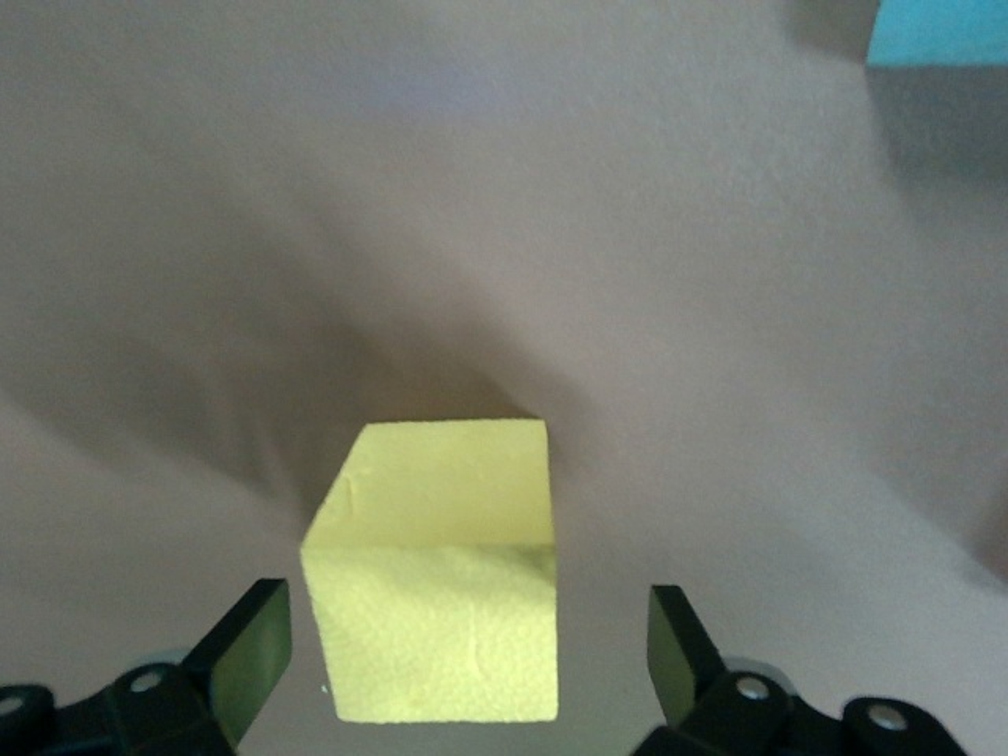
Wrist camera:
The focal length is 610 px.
The width of the yellow block at (x=429, y=558) is 5.6 centimeters.
Lengthwise, the yellow block at (x=429, y=558) comes in at around 8.1 centimeters.
The depth at the yellow block at (x=429, y=558) is 13.4 centimeters.
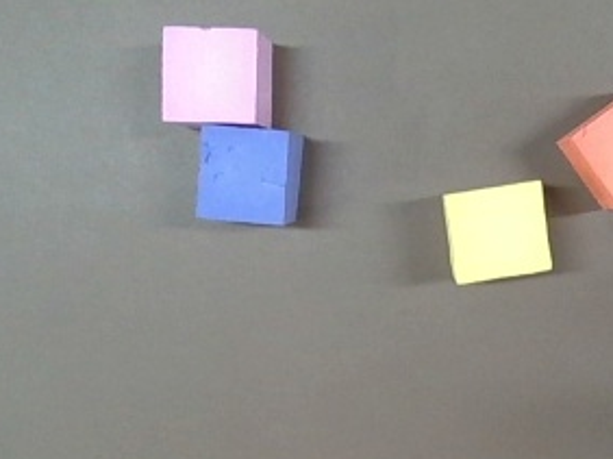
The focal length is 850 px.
The width of the pale yellow block at (x=496, y=227) is 6.4 centimeters.
The depth at the pale yellow block at (x=496, y=227) is 55.5 centimeters.
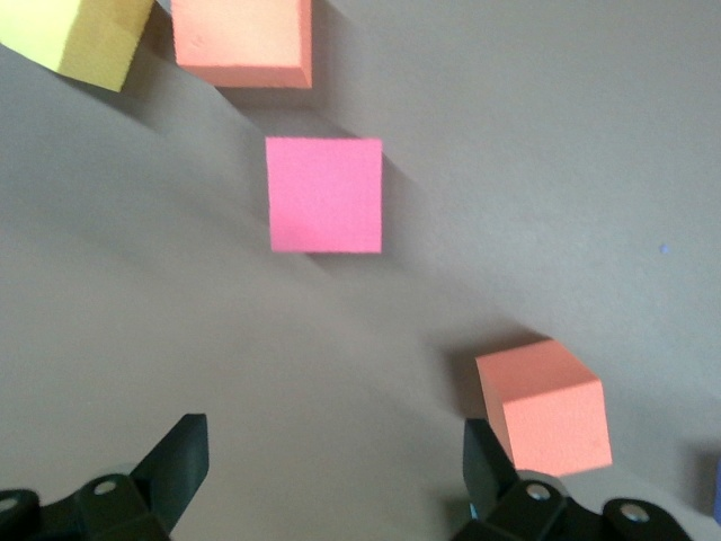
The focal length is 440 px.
The width of the pink block at (x=323, y=180) is 5.8 centimeters.
The depth at the yellow block at (x=86, y=40) is 22.1 centimeters.
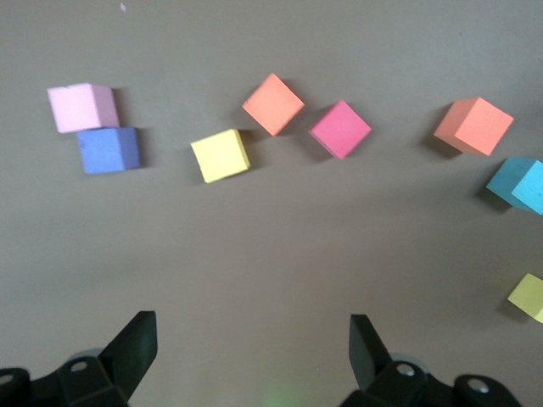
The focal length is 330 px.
The width of the cube at (x=473, y=125) is 8.5 centimeters.
The depth at the pink block at (x=340, y=129) is 45.9 centimeters.
